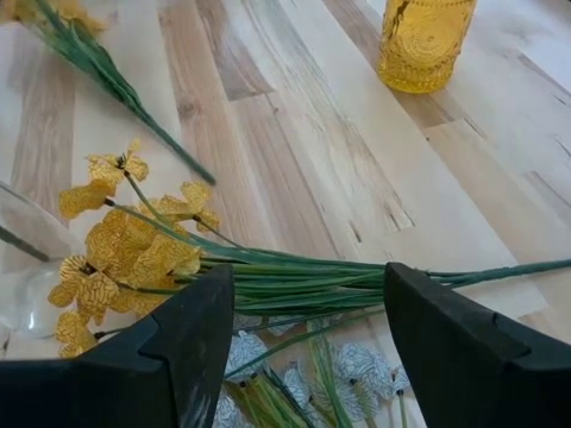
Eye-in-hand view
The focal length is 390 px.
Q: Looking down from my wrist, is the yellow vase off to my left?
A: Nope
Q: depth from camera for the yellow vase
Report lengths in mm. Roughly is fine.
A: The depth is 286 mm.
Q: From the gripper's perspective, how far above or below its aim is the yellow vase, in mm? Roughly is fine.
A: Move 89 mm up.
